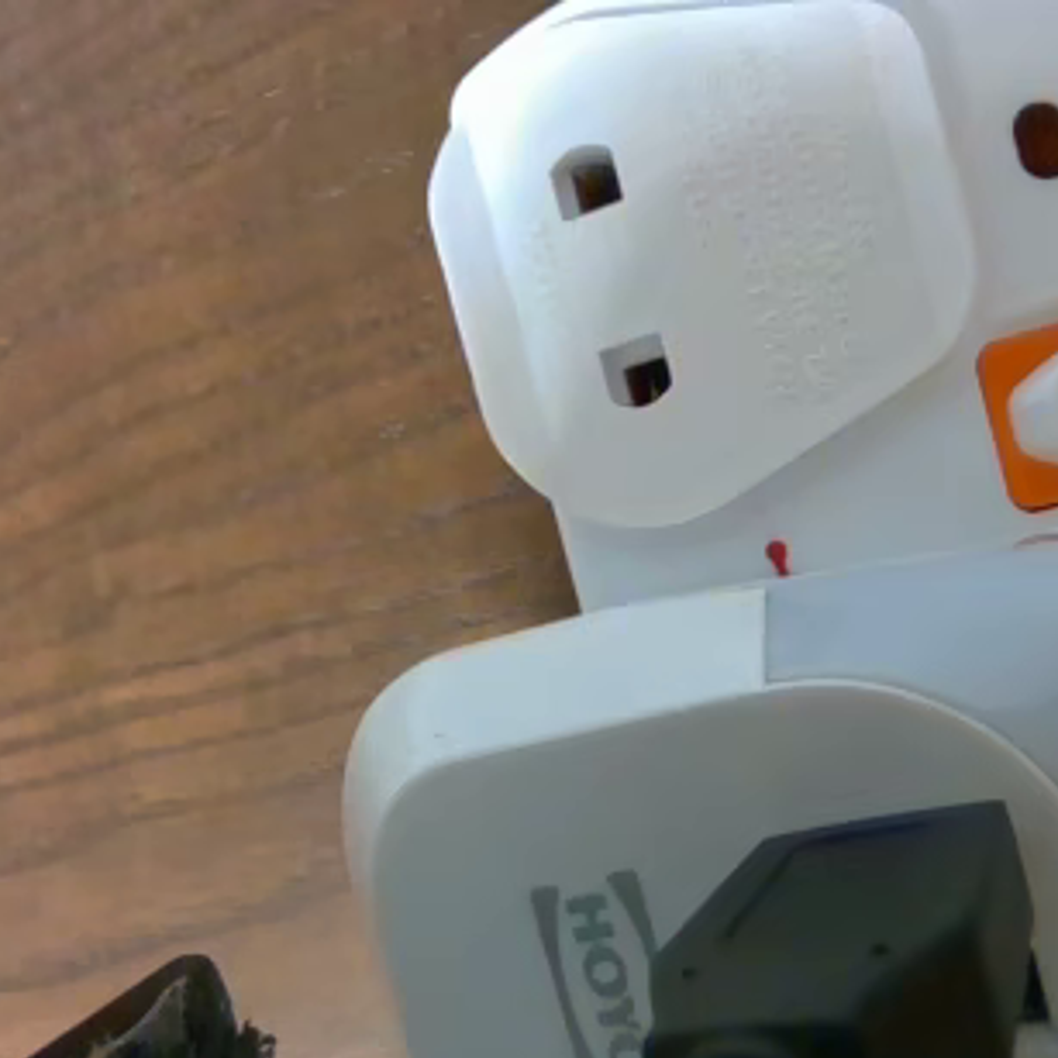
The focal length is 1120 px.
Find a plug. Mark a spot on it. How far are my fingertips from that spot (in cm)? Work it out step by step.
Where the fingertips would meet: at (670, 1025), depth ≈ 9.5 cm
Plug: at (701, 211), depth ≈ 9.9 cm
Forward = object depth - fingertip depth = 9.9 - 9.5 = 0.4 cm
Right of the fingertips ≈ 0.3 cm
Down from the fingertips ≈ -7.0 cm
Distance = √(forward² + right² + down²) = √(0.4² + 0.3² + (-7.0)²) = 7.0 cm
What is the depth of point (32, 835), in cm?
16.6
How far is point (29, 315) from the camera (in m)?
0.156
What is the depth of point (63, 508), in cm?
15.8
